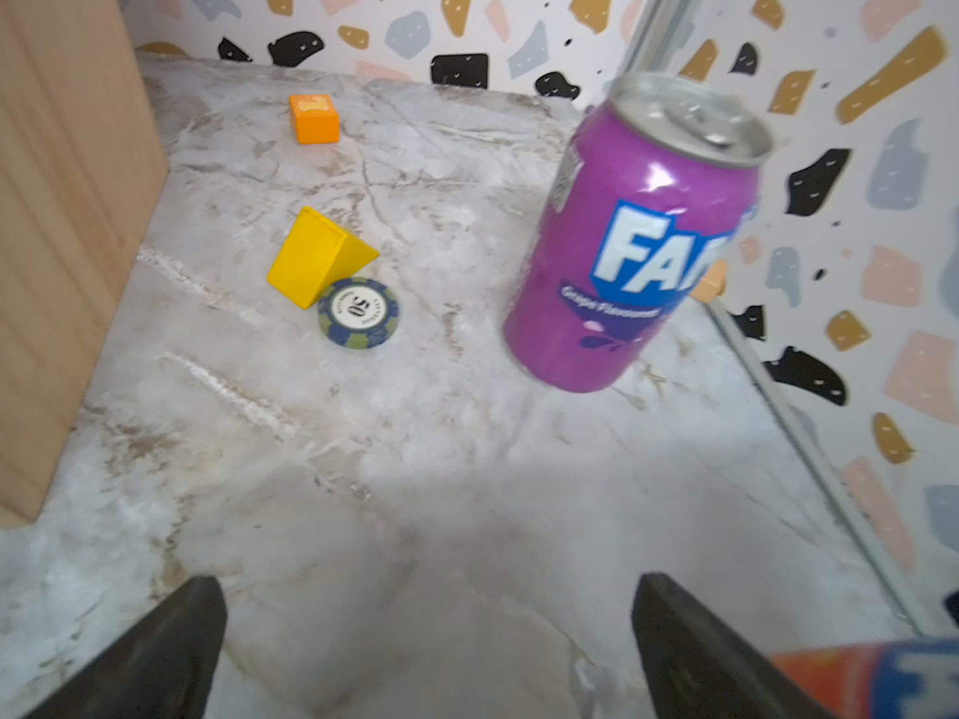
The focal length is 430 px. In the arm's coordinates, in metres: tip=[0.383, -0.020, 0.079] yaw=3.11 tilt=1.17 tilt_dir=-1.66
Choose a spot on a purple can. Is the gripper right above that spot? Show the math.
Purple can: pixel (632, 233)
Going straight down, the gripper lands at: (407, 646)
Error right in the picture ≈ 0.060 m
Error up in the picture ≈ 0.095 m
Picture right, in the arm's axes = (cos(yaw), sin(yaw)) = (cos(3.11), sin(3.11)) = (-1.000, 0.032)
Picture up, in the arm's axes = (-sin(yaw), cos(yaw)) = (-0.032, -1.000)
Move = error right × picture right + error up × picture up = 0.060 × (-1.000, 0.032) + 0.095 × (-0.032, -1.000) = (-0.063, -0.093) m
Goal = tip + move = (0.383, -0.020) + (-0.063, -0.093) = (0.320, -0.113) m
Length of the move = √((-0.063)² + (-0.093)²) = 0.112 m
Lined up (within 0.02 m)? 0.112 ≥ 0.02, so no
